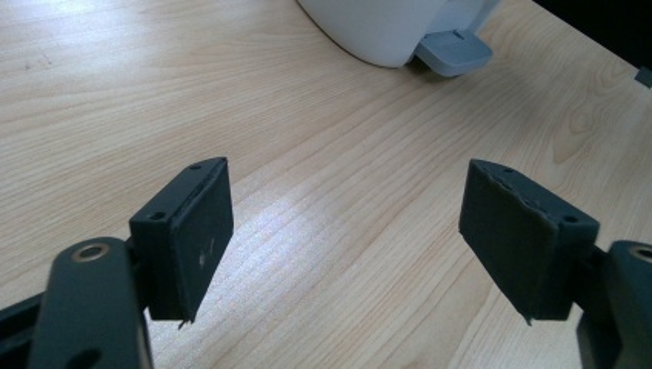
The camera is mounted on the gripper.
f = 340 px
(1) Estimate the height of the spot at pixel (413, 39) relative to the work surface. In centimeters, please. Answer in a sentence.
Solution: The spot at pixel (413, 39) is 3 centimetres above the work surface.
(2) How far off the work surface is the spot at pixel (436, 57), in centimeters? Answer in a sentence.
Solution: Relative to the work surface, the height of the spot at pixel (436, 57) is 3 centimetres.
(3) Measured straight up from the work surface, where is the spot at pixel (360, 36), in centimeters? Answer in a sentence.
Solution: Relative to the work surface, the height of the spot at pixel (360, 36) is 2 centimetres.
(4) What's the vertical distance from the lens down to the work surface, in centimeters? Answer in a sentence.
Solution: The camera is 16 centimetres above the work surface.
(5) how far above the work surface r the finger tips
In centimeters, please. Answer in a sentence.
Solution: The tool tip's height over the work surface is 7 centimetres.
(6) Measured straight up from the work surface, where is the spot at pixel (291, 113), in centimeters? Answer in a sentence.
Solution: Relative to the work surface, the height of the spot at pixel (291, 113) is 0 centimetres.
